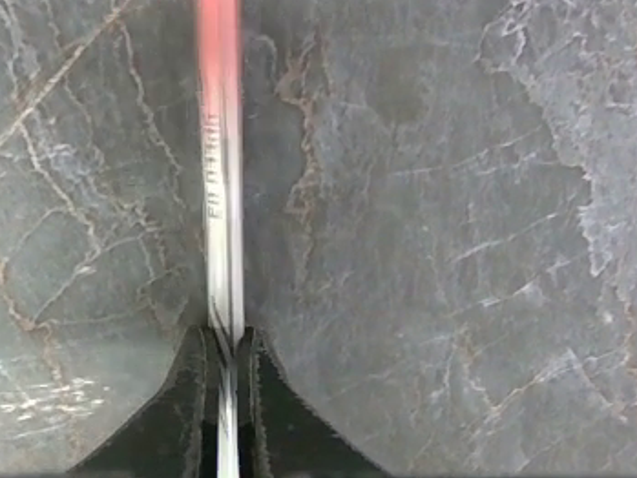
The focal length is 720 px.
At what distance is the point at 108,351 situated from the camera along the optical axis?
5.69 inches

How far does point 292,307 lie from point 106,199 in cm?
4.7

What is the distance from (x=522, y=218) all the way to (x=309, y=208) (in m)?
0.052

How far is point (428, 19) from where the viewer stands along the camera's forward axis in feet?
0.464

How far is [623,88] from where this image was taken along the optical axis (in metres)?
0.163

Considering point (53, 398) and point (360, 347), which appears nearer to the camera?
point (53, 398)

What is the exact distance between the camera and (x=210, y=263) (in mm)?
145

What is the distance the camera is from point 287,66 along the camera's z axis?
13.5 centimetres

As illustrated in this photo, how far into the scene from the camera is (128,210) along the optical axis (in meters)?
0.135

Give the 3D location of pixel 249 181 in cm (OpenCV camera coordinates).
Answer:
(-1.4, -1.1, 14.1)

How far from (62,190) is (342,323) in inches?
2.67

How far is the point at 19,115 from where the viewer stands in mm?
122

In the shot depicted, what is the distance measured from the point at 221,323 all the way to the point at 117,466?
0.071m

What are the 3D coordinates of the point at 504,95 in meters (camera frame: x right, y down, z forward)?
(0.038, -0.030, 0.154)

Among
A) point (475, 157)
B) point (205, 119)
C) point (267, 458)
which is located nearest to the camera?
point (267, 458)

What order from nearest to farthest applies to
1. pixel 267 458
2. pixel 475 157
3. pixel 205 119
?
pixel 267 458 → pixel 205 119 → pixel 475 157

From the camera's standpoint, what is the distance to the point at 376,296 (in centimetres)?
16.2

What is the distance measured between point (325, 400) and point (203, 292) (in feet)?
0.139

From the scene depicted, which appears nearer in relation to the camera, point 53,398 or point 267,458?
point 267,458

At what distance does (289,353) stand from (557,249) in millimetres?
68

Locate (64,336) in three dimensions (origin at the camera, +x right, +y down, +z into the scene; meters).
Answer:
(-0.051, 0.020, 0.140)

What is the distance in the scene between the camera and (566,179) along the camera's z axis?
167 millimetres
